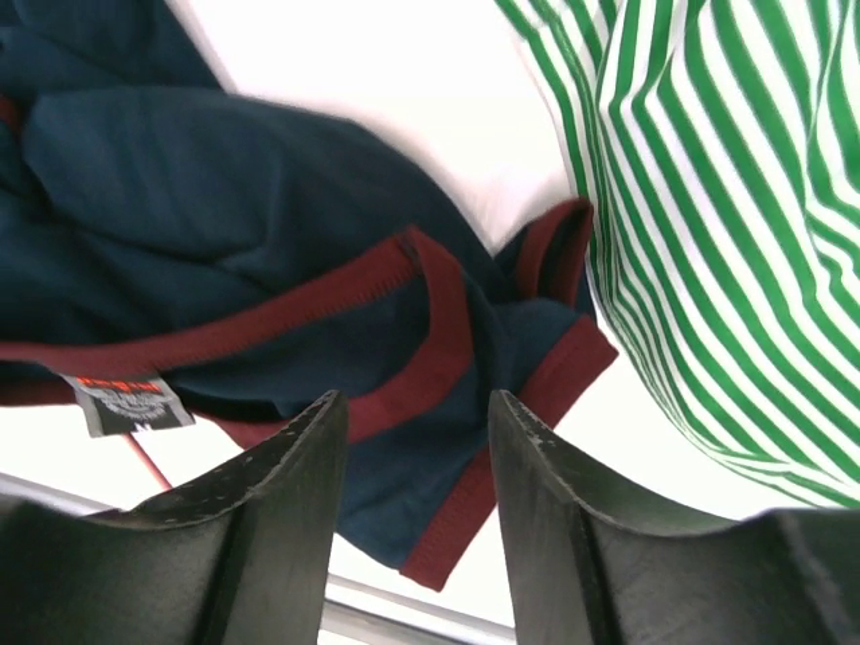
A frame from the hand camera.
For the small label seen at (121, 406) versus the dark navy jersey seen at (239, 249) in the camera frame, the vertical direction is down.
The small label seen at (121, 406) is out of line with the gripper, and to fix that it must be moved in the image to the right.
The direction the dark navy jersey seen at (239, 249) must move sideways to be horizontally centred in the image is right.
